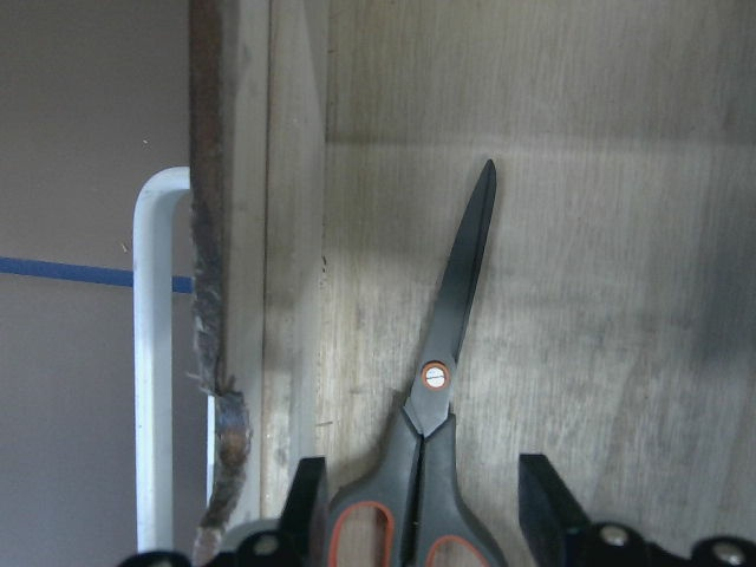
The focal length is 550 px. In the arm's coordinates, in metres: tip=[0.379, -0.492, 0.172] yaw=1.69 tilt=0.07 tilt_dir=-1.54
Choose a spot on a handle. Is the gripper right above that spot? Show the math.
Handle: at (384, 490)
Spot straight below the gripper: (422, 423)
Error right in the image ≈ -0.014 m
Error up in the image ≈ -0.028 m
Image right, in the arm's axes = (cos(yaw), sin(yaw)) = (cos(1.69), sin(1.69)) = (-0.119, 0.993)
Image up, in the arm's axes = (-sin(yaw), cos(yaw)) = (-0.993, -0.119)
Move = error right × image right + error up × image up = -0.014 × (-0.119, 0.993) + (-0.028) × (-0.993, -0.119) = (0.029, -0.011) m
New position = tip + move = (0.379, -0.492) + (0.029, -0.011) = (0.408, -0.503) m
Length of the move = √(0.029² + (-0.011)²) = 0.031 m
Lined up (within 0.02 m)? 0.031 ≥ 0.02, so no
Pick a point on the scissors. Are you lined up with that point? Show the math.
Scissors: at (414, 489)
Spot straight below the gripper: (422, 423)
Error right in the image ≈ -0.003 m
Error up in the image ≈ -0.029 m
Image right, in the arm's axes = (cos(yaw), sin(yaw)) = (cos(1.69), sin(1.69)) = (-0.119, 0.993)
Image up, in the arm's axes = (-sin(yaw), cos(yaw)) = (-0.993, -0.119)
Move = error right × image right + error up × image up = -0.003 × (-0.119, 0.993) + (-0.029) × (-0.993, -0.119) = (0.029, 0.000) m
New position = tip + move = (0.379, -0.492) + (0.029, 0.000) = (0.408, -0.492) m
Length of the move = √(0.029² + 0.000²) = 0.029 m
Lined up (within 0.02 m)? 0.029 ≥ 0.02, so no
